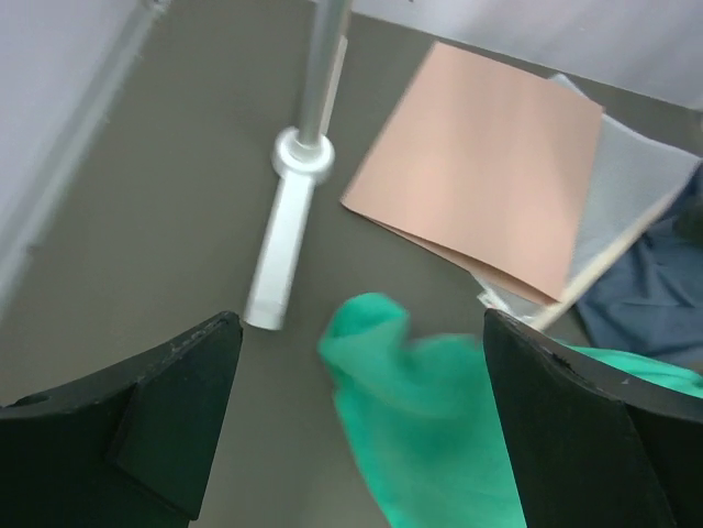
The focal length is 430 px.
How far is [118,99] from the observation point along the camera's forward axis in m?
0.45

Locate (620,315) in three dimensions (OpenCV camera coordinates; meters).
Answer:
(0.265, 0.051, 0.428)

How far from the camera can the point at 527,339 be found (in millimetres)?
111

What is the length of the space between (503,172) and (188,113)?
0.35 m

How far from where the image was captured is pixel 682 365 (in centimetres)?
41.6

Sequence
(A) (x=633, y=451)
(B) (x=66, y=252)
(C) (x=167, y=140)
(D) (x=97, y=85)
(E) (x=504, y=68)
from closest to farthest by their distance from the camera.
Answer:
(A) (x=633, y=451), (B) (x=66, y=252), (C) (x=167, y=140), (D) (x=97, y=85), (E) (x=504, y=68)

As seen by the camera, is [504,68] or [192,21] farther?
[504,68]

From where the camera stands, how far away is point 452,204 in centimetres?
45.3

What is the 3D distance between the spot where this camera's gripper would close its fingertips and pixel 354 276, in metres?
0.27

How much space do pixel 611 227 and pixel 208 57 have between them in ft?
1.64

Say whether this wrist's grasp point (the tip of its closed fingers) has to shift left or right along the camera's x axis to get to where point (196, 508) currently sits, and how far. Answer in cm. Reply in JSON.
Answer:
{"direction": "left", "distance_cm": 4.3}

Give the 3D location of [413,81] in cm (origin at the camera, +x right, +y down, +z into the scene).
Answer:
(7.1, -22.9, 53.6)

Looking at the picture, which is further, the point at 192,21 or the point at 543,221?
the point at 192,21

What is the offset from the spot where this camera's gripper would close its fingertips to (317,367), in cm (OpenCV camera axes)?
(-3.5, 7.1, 22.6)

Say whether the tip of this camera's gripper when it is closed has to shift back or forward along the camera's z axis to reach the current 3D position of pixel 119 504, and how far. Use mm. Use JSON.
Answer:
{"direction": "back", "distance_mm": 71}

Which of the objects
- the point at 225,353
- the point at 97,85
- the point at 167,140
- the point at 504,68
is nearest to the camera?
the point at 225,353

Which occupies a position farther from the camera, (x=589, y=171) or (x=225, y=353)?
(x=589, y=171)

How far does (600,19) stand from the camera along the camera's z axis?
534 millimetres

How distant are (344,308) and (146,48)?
1.261 ft

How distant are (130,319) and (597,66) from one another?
2.163 ft

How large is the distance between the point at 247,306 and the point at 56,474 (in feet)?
1.07

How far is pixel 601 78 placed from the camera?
23.93 inches

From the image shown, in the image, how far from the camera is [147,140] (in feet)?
1.43

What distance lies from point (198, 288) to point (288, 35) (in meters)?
0.35

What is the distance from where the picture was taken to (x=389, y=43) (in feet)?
1.83

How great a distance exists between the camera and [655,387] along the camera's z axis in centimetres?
8.2

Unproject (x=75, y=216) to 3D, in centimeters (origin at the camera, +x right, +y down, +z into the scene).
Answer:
(-26.0, -4.5, 39.2)
